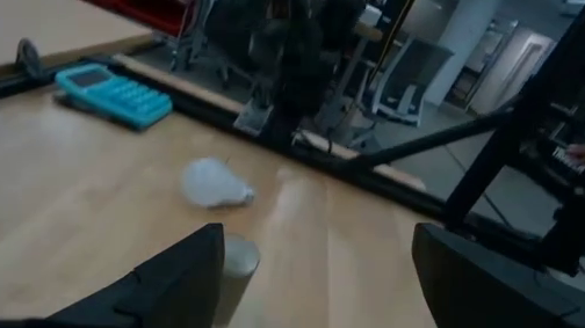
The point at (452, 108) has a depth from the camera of 5.01 m.
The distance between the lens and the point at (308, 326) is 0.37 m.
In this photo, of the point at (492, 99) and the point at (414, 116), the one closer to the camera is the point at (414, 116).
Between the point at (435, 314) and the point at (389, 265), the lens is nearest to the point at (435, 314).
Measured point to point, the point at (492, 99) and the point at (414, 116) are 2.20 m apart.
